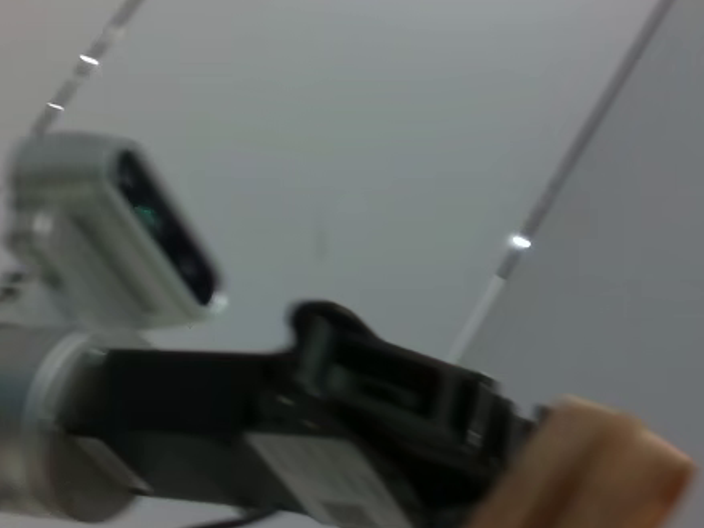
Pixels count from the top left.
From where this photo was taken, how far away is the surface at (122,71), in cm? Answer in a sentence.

The surface at (122,71) has a depth from the camera of 75.4 cm.

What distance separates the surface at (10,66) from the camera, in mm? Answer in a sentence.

The range from the camera to the surface at (10,66) is 714 mm.

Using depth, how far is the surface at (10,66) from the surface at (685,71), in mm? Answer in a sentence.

The segment joining the surface at (10,66) and the surface at (685,71) has a length of 620 mm.

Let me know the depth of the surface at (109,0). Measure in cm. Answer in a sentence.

The depth of the surface at (109,0) is 74.5 cm.

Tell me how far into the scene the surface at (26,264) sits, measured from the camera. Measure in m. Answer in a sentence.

The surface at (26,264) sits 0.386 m from the camera.

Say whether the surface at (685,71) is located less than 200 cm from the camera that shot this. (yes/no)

Yes

